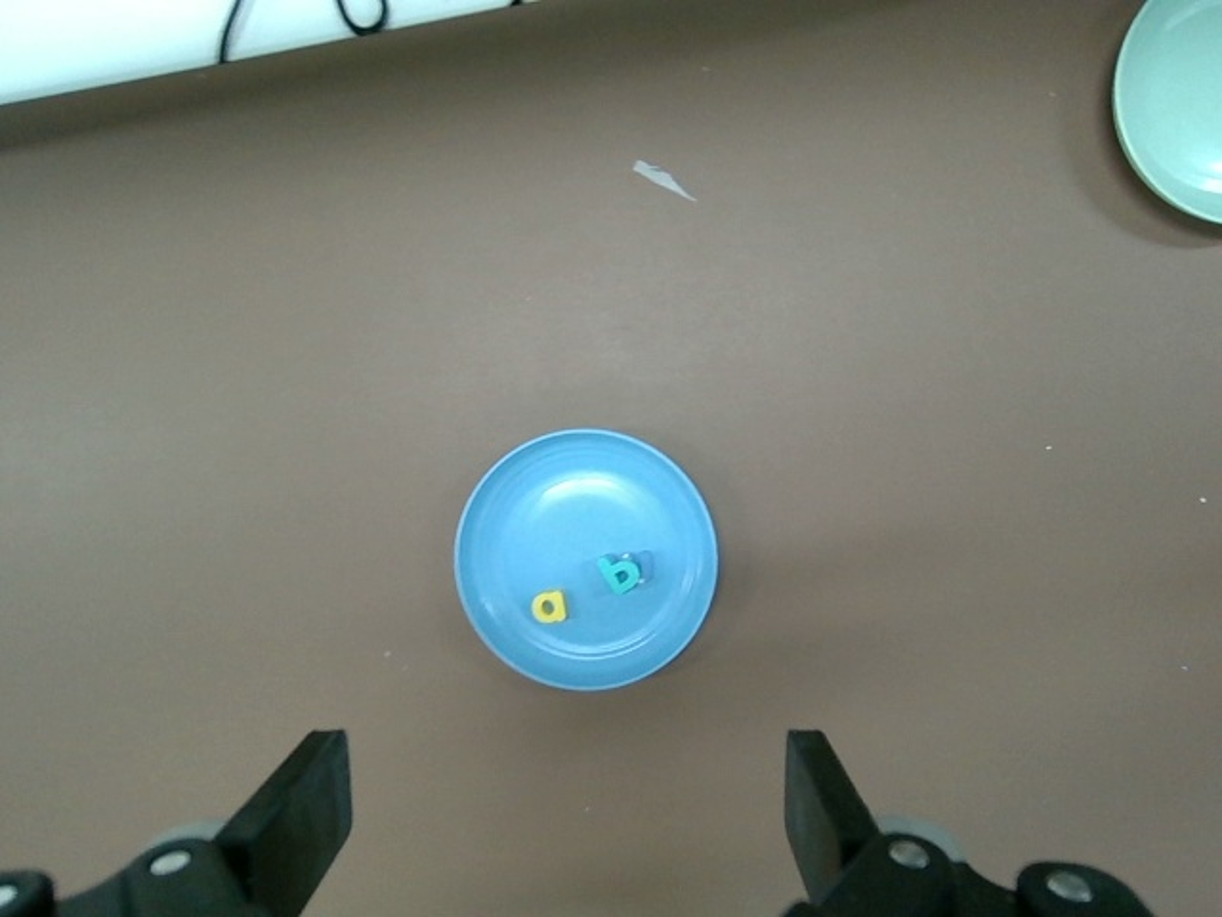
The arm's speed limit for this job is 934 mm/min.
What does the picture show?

A robot gripper is above a brown surface with a blue plate holding two small letters, and part of a mint-green plate is at the top right.

For my lab report, what is the width of the blue plate located at (575, 497)? Report lengths in cm. Use a full sentence.

For the blue plate located at (575, 497), the width is 19.8 centimetres.

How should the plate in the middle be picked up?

Grip its rim and keep it level

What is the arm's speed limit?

934 mm/min

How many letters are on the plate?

Two

